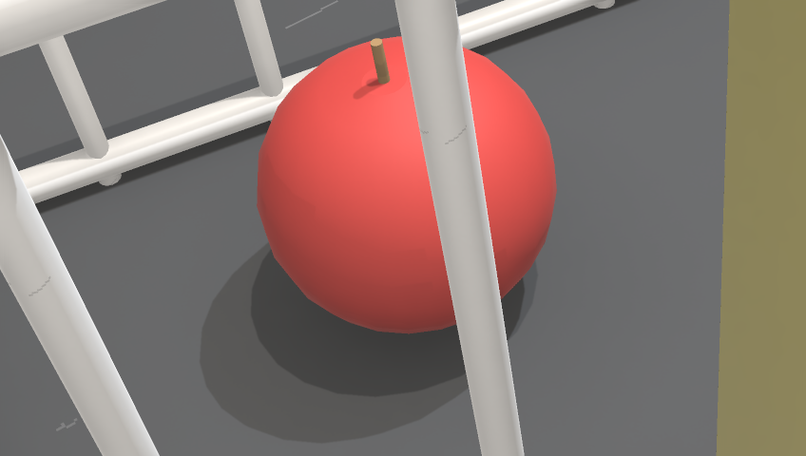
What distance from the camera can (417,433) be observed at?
0.296 meters

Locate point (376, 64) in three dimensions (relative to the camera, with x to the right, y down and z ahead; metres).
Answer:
(-0.005, -0.034, 0.278)

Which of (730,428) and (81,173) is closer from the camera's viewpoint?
(730,428)

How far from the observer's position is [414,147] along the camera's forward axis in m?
0.273

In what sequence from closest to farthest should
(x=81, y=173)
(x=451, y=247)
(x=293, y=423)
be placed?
1. (x=451, y=247)
2. (x=293, y=423)
3. (x=81, y=173)

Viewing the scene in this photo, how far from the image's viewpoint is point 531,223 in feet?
0.939

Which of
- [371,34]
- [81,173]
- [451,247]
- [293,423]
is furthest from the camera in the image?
[371,34]

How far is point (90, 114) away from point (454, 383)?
0.123 metres

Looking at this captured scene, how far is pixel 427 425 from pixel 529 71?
12.0 centimetres

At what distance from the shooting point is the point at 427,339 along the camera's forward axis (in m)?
0.313

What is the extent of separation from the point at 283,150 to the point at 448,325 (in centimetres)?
5.3

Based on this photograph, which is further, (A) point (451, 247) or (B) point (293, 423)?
(B) point (293, 423)

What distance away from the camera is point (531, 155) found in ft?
0.936

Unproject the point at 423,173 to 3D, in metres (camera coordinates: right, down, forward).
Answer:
(0.004, -0.011, 0.272)

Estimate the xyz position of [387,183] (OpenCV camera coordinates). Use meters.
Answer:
(-0.003, -0.009, 0.272)

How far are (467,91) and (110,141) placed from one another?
0.227 m

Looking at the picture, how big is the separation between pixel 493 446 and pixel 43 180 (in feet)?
0.647

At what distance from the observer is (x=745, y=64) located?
15.2 cm

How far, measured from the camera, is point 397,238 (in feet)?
0.899

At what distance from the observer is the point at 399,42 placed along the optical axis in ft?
0.970

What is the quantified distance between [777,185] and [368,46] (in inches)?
6.19

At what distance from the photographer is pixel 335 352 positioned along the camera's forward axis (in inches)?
12.39
